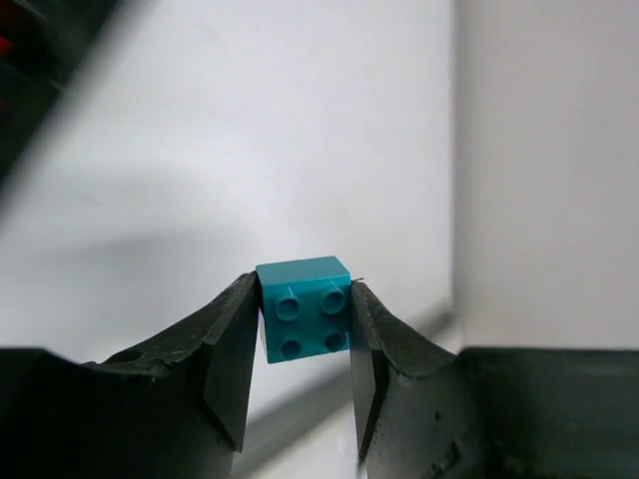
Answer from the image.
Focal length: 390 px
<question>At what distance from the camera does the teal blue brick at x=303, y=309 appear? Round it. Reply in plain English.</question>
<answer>The distance between the lens and the teal blue brick at x=303, y=309 is 13 cm.</answer>
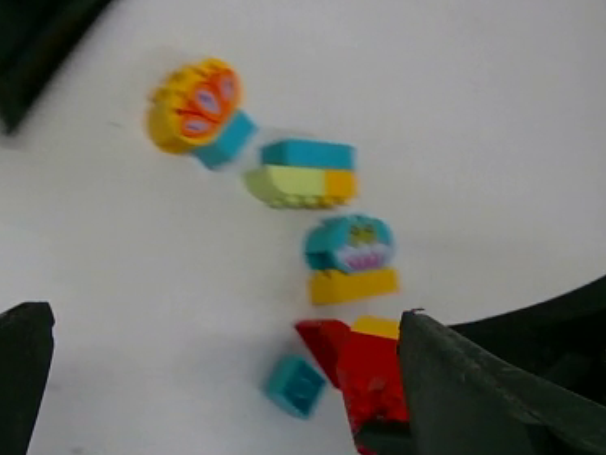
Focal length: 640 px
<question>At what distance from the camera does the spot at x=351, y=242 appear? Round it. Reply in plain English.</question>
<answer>The distance between the lens and the spot at x=351, y=242 is 46 cm.</answer>
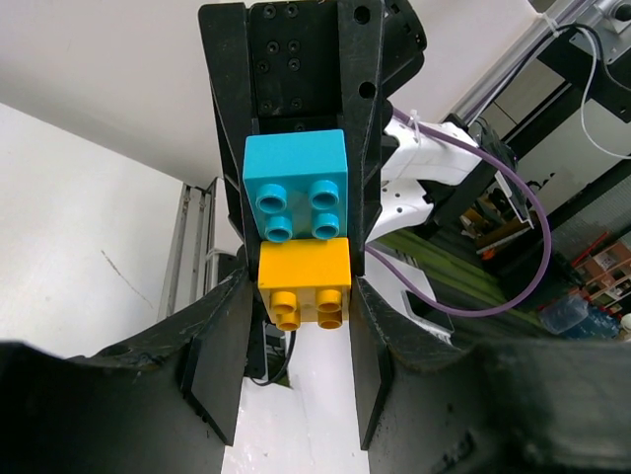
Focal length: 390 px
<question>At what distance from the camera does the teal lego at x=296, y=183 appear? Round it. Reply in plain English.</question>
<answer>The distance between the lens and the teal lego at x=296, y=183 is 12 cm.</answer>
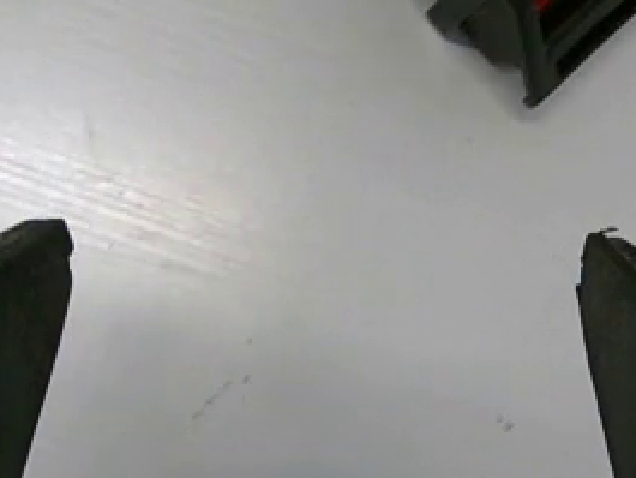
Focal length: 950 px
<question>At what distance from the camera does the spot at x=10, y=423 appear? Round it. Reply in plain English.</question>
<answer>The distance between the lens and the spot at x=10, y=423 is 13 cm.</answer>
